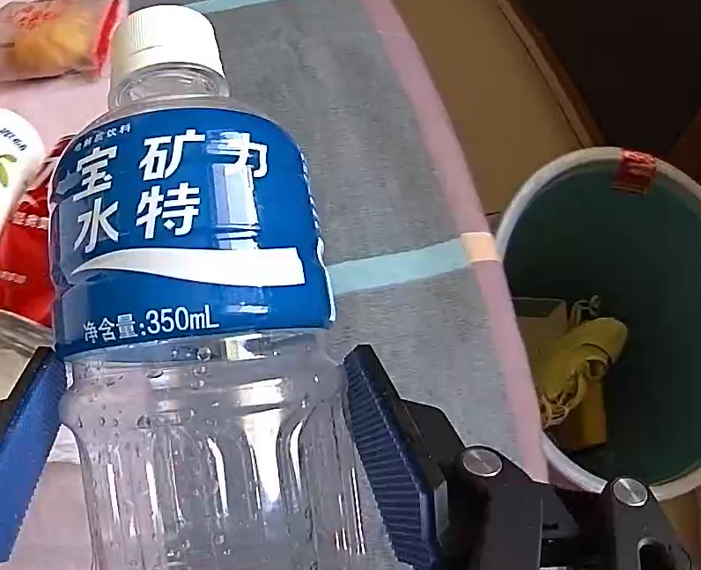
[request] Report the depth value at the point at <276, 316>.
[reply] 98 mm or so.
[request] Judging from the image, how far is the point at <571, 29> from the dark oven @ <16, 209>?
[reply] I can't find the dark oven in this picture.
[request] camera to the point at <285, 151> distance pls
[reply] Close to 112 mm.
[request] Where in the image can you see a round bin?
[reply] <645, 324>
